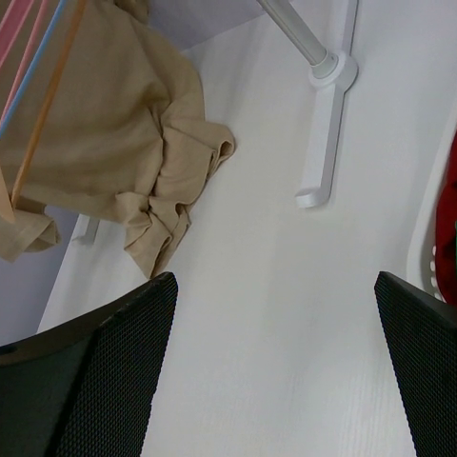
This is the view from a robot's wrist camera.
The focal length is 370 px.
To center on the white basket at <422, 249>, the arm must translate right.
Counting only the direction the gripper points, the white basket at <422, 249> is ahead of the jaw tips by 7.4 cm.
